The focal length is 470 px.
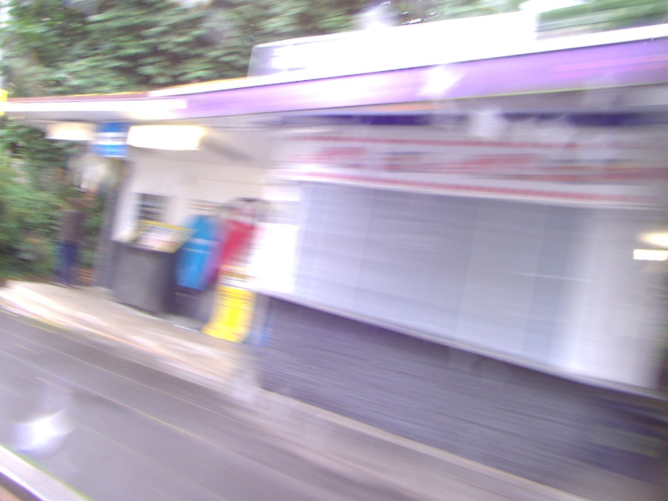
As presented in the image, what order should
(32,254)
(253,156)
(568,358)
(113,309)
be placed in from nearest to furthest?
(568,358)
(253,156)
(113,309)
(32,254)

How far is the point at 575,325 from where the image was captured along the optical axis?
364 cm

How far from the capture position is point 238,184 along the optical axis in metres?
8.15

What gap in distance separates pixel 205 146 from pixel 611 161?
5.01 metres

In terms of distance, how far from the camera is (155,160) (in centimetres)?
945

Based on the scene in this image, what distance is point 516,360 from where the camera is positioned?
12.3ft

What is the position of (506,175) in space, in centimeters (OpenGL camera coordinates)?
(145, 61, -403)

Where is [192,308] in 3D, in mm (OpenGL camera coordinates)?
(-2537, -1002, -8348)

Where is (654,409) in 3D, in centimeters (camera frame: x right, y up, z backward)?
(482, -231, -719)

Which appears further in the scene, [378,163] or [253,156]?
[253,156]

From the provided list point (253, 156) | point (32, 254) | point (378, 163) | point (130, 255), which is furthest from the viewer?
point (32, 254)

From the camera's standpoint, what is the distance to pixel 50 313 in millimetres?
7190

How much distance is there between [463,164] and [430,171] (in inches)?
12.6

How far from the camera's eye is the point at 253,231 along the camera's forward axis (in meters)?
7.72

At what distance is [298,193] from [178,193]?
183 inches

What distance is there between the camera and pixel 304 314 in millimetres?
4886

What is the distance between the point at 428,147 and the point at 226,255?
14.2 feet

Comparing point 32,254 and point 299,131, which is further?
point 32,254

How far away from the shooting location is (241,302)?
7465 mm

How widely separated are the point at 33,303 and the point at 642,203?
8407mm

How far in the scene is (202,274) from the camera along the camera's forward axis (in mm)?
7922

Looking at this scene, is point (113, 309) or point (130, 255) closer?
point (113, 309)

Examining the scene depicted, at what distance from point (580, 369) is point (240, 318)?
5.11 metres
